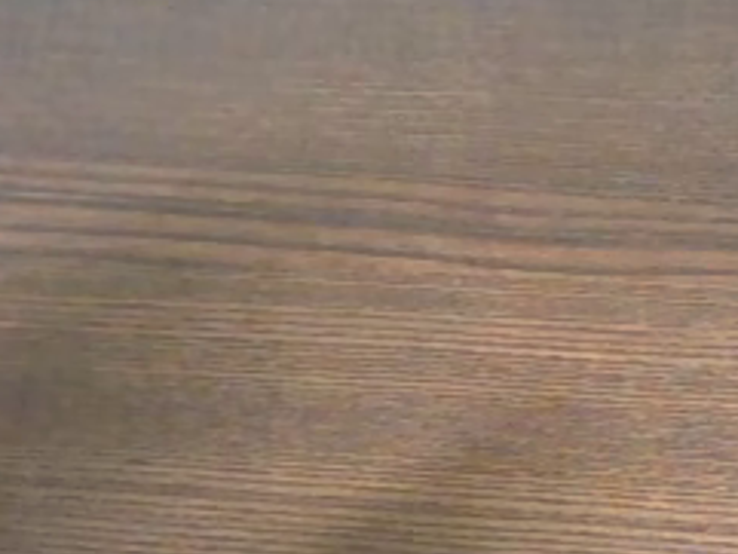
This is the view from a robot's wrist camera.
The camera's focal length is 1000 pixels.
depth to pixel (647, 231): 26.7 centimetres
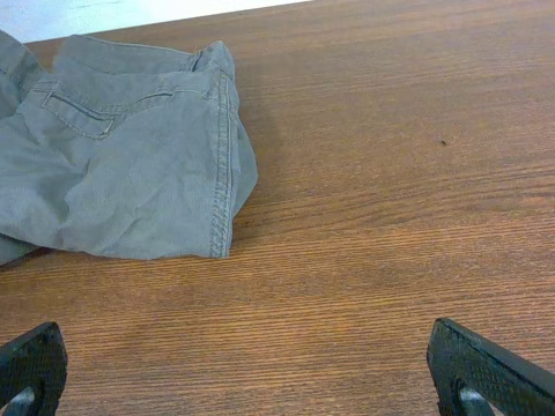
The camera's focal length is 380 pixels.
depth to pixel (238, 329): 22.5 centimetres
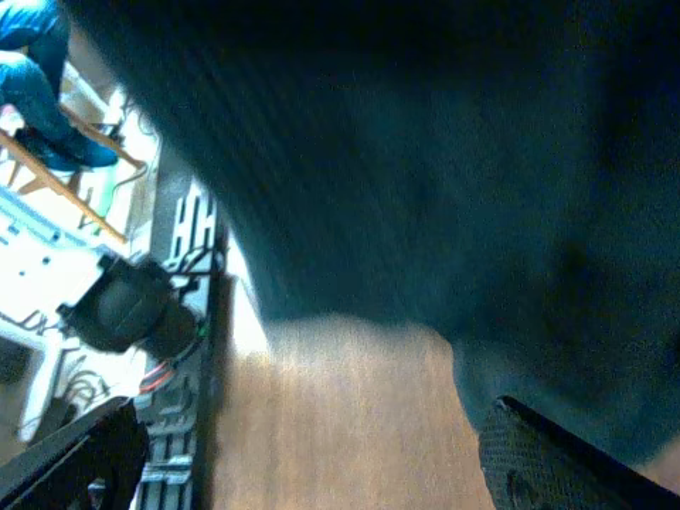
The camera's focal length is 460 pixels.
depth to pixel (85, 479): 7.2 centimetres
